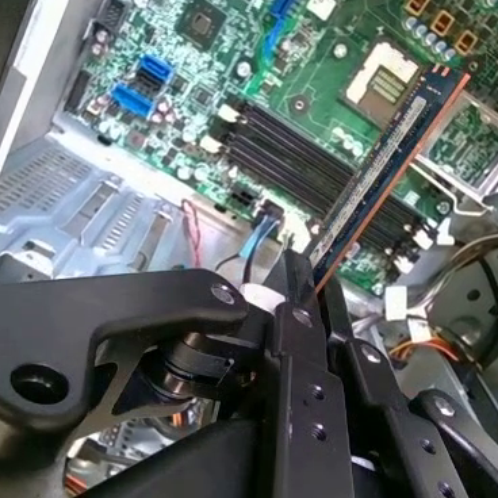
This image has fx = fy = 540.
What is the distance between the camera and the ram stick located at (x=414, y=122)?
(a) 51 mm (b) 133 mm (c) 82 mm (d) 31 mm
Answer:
b
